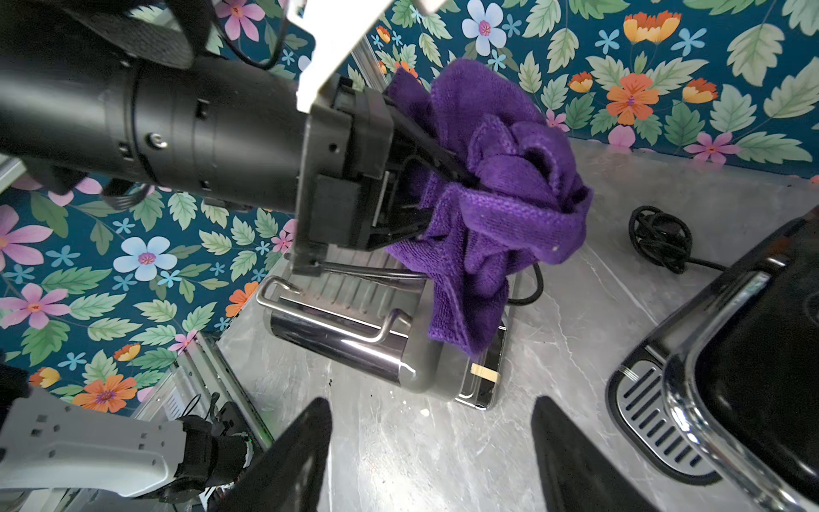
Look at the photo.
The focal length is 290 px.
1. Gripper fingertips — closer to the coffee machine at (354,337) or the bunched purple cloth at (500,195)?
the bunched purple cloth
2. Determine the left-right offset of the black machine at (753,354) from the fingertips.
17.8 cm right
3. The black machine at (753,354): how far in front of the fingers, along the direction the hand points?
5.4 cm
